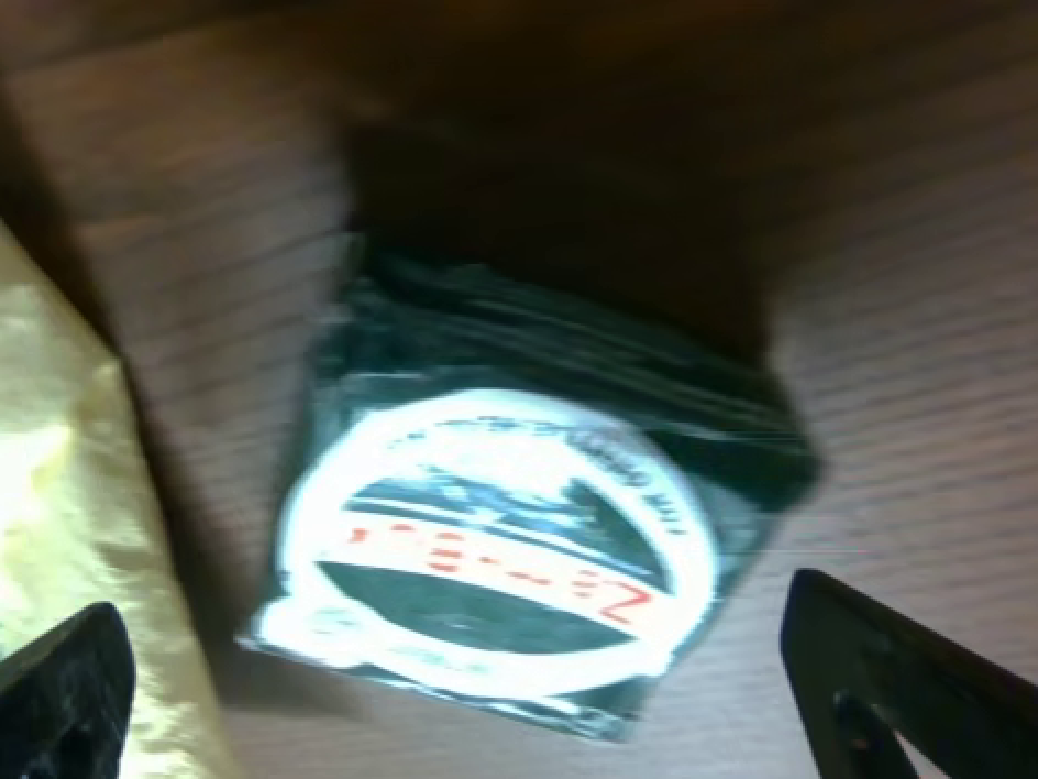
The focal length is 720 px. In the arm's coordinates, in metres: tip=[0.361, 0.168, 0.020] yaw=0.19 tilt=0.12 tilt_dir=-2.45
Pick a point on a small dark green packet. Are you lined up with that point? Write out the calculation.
Small dark green packet: pixel (555, 463)
Where the gripper would land: (440, 624)
Error right in the image ≈ 0.014 m
Error up in the image ≈ 0.028 m
Image right, in the arm's axes = (cos(yaw), sin(yaw)) = (cos(0.19), sin(0.19)) = (0.982, 0.189)
Image up, in the arm's axes = (-sin(yaw), cos(yaw)) = (-0.189, 0.982)
Move = error right × image right + error up × image up = 0.014 × (0.982, 0.189) + 0.028 × (-0.189, 0.982) = (0.008, 0.030) m
New position = tip + move = (0.361, 0.168) + (0.008, 0.030) = (0.369, 0.198) m
Distance to move = √(0.008² + 0.030²) = 0.031 m
Lined up (within 0.02 m)? 0.031 ≥ 0.02, so no
